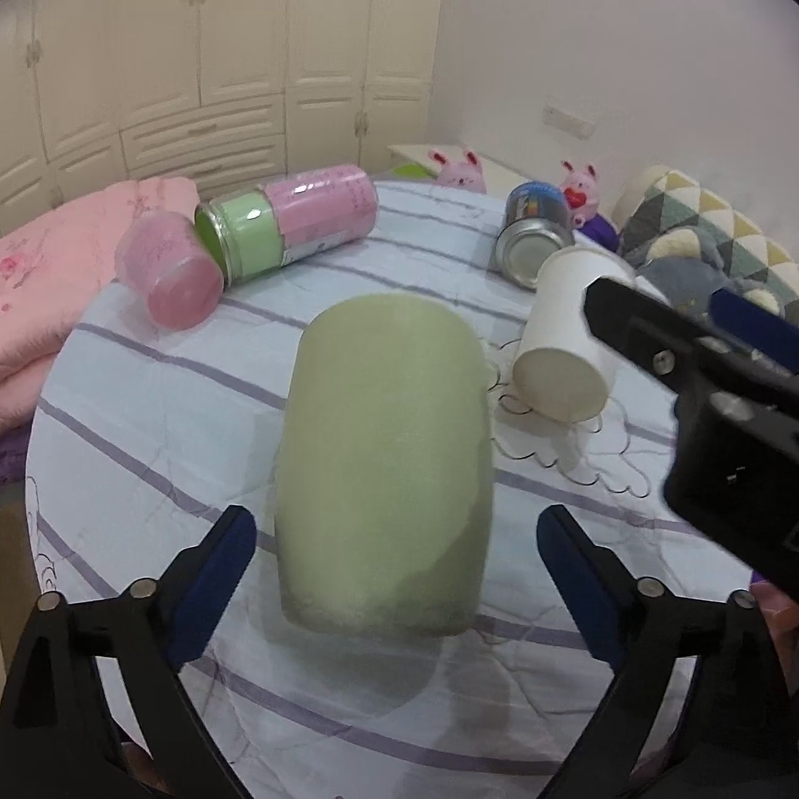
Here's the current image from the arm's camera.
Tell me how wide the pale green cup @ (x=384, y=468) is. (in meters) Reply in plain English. The estimated width of the pale green cup @ (x=384, y=468) is 0.07 m.
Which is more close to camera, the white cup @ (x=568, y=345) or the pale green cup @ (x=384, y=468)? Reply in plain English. Looking at the white cup @ (x=568, y=345) and the pale green cup @ (x=384, y=468), what sits nearer the lens is the pale green cup.
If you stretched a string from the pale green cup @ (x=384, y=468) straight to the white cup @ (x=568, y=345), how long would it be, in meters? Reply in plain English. The real-world distance between the pale green cup @ (x=384, y=468) and the white cup @ (x=568, y=345) is approximately 0.12 m.
